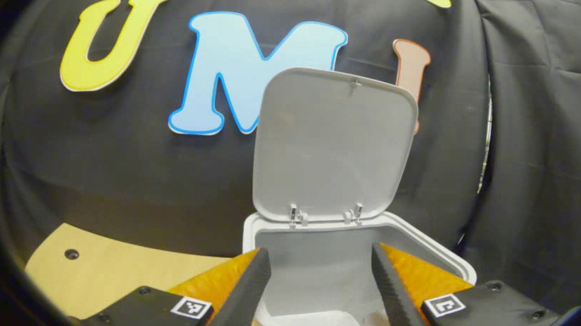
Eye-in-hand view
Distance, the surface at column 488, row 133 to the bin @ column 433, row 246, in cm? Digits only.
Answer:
82.9
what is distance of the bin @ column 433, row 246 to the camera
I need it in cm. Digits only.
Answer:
20.6
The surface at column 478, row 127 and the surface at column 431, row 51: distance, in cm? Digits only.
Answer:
40.0
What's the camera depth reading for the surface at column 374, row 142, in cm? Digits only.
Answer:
28.6
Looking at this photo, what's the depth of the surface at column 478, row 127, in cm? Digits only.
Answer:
65.5
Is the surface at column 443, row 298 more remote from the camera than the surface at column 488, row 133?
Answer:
nope
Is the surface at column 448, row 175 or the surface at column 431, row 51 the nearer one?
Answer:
surface at column 431, row 51
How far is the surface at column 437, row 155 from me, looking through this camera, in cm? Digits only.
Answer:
63.9
